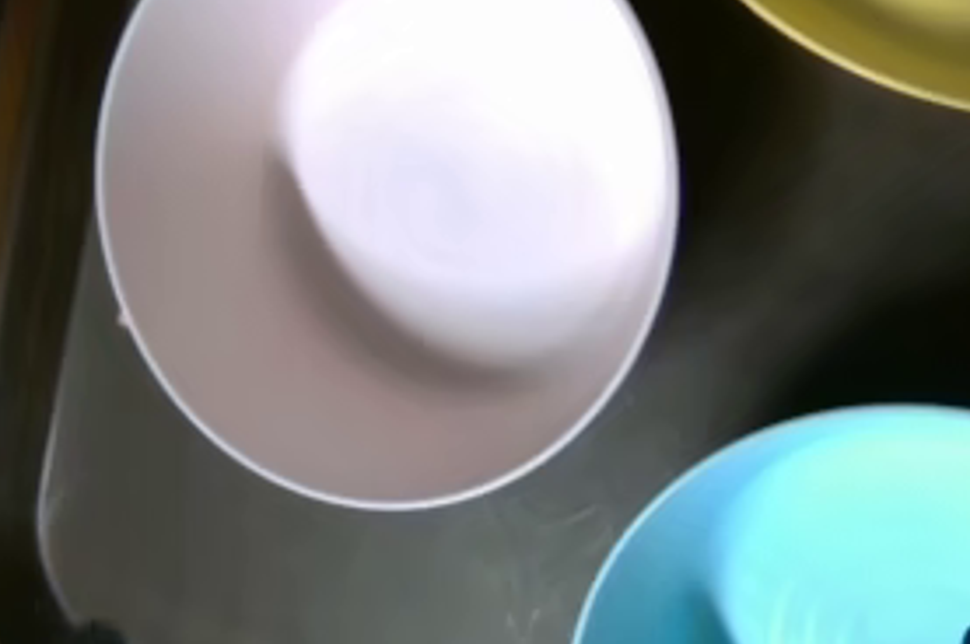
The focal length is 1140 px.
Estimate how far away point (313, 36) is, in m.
0.247
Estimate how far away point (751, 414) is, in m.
0.237
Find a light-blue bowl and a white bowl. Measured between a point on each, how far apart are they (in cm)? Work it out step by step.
Light-blue bowl: pixel (877, 526), depth ≈ 22.7 cm
White bowl: pixel (386, 169), depth ≈ 25.7 cm
Difference in the image plane ≈ 12.6 cm
Depth difference = 25.7 − 22.7 = 3.0 cm
Straight-line distance = √(difference in the image plane² + depth difference²) = √(12.6² + 3.0²) = 13.0 cm
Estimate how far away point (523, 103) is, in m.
0.244
